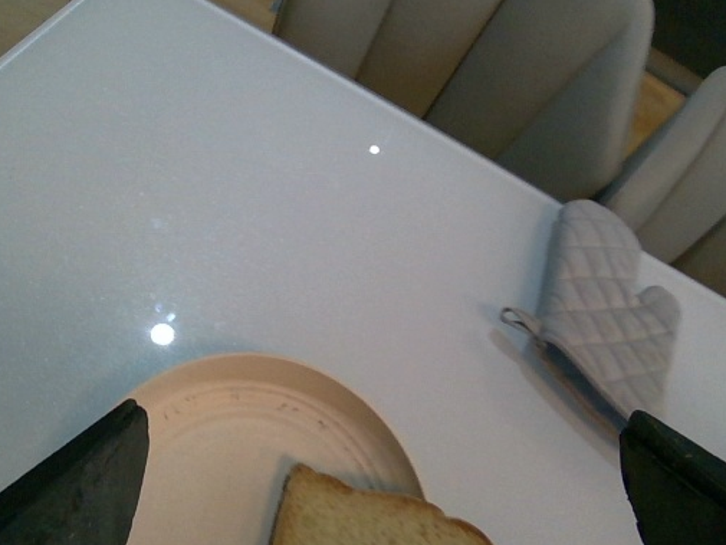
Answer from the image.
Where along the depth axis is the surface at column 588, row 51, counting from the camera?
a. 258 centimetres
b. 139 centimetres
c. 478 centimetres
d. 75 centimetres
d
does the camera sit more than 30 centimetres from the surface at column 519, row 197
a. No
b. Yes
b
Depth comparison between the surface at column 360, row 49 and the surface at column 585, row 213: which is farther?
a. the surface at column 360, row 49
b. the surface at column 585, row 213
a
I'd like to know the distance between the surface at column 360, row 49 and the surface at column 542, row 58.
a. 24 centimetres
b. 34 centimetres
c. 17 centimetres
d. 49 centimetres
a
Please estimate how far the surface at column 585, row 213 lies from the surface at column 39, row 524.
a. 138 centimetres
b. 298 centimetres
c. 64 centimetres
c
